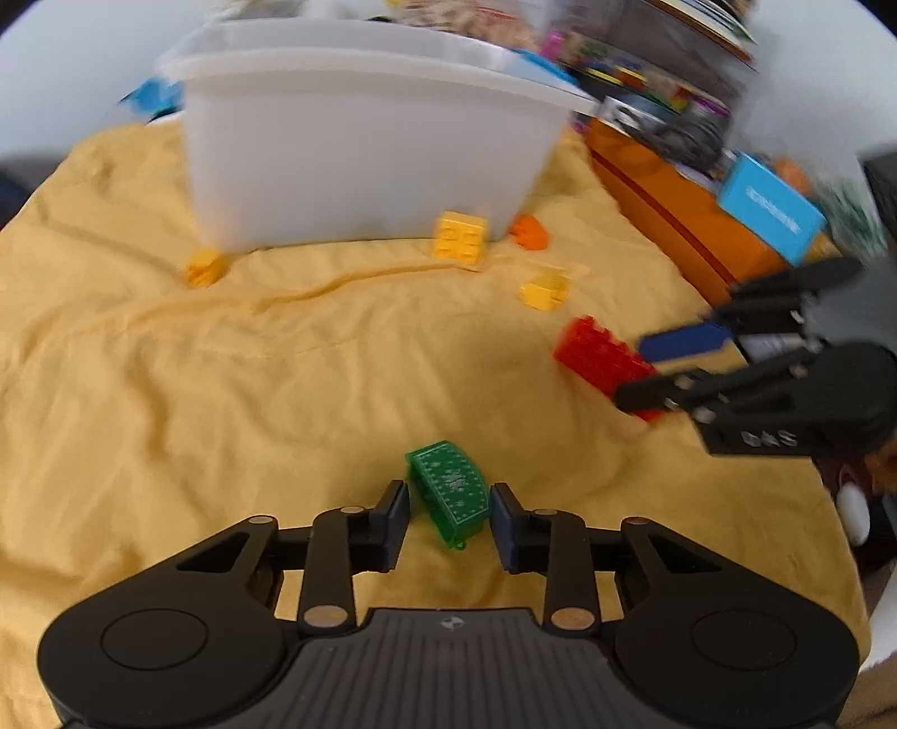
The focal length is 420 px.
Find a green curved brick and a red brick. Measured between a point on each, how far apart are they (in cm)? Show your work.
Green curved brick: at (448, 494), depth ~ 15.1 cm
Red brick: at (600, 353), depth ~ 21.7 cm
Offset in the image plane ~ 10.2 cm
Depth offset = 21.7 - 15.1 = 6.6 cm
Total distance = sqrt(offset in the image plane**2 + depth offset**2) = sqrt(10.2**2 + 6.6**2) = 12.1 cm
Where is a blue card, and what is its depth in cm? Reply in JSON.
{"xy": [771, 207], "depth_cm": 26.1}
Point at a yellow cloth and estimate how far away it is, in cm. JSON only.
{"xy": [223, 392], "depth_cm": 17.0}
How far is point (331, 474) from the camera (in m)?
0.164
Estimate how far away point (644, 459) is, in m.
0.208
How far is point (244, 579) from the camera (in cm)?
6.6
